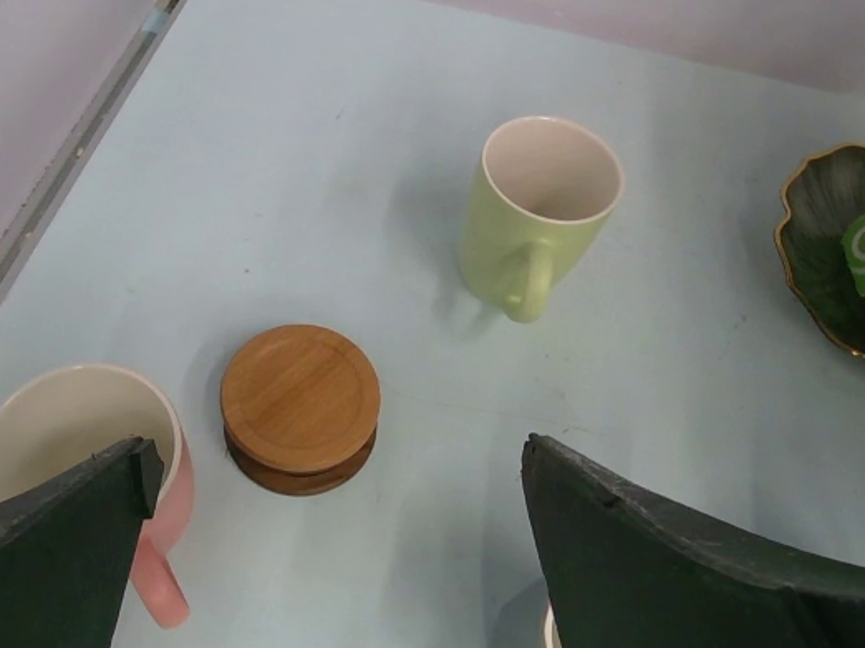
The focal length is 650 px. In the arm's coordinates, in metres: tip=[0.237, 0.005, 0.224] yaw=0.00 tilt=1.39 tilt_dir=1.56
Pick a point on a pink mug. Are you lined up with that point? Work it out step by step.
Pink mug: pixel (72, 441)
Spot straight below the gripper: (317, 614)
Error right in the picture: about -0.120 m
Error up in the picture: about 0.069 m
Picture right, in the arm's axes = (cos(yaw), sin(yaw)) = (cos(0.00), sin(0.00)) = (1.000, 0.000)
Picture up, in the arm's axes = (-sin(yaw), cos(yaw)) = (0.000, 1.000)
Move = error right * picture right + error up * picture up = -0.120 * (1.000, 0.000) + 0.069 * (0.000, 1.000) = (-0.120, 0.069) m
Goal = tip + move = (0.237, 0.005) + (-0.120, 0.069) = (0.117, 0.074) m
Length of the move = sqrt((-0.120)^2 + 0.069^2) = 0.138 m
Lined up (within 0.02 m)? 0.138 >= 0.02, so no
